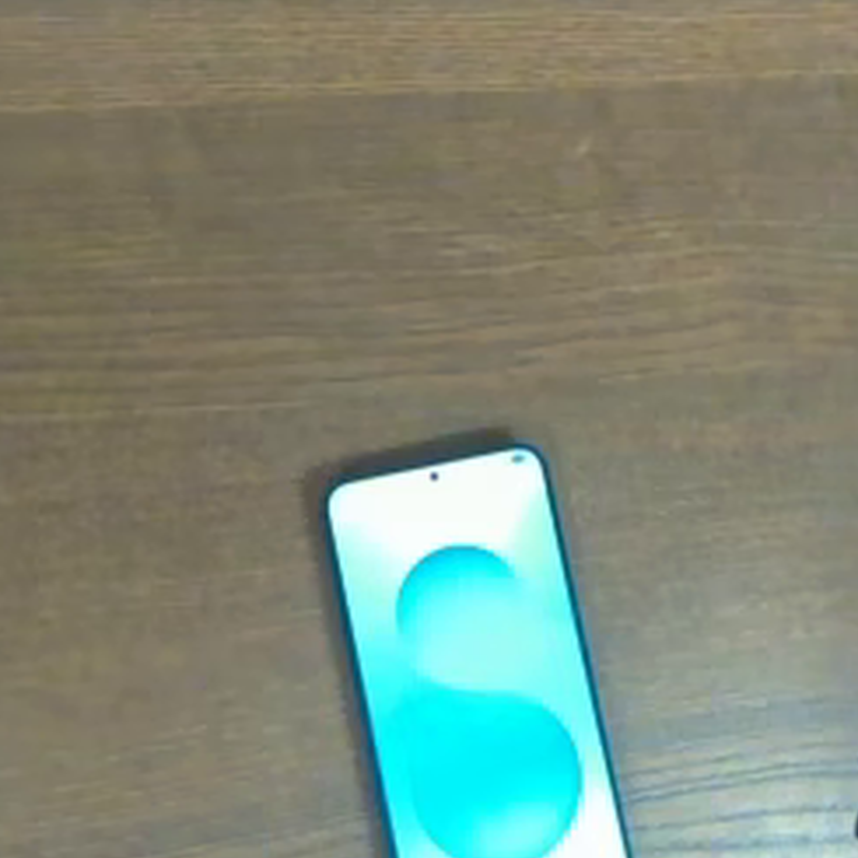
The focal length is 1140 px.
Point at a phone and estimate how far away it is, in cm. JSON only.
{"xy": [495, 772], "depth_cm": 36.0}
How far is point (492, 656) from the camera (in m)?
0.37
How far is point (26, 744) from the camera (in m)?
0.35
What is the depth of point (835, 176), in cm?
42.2
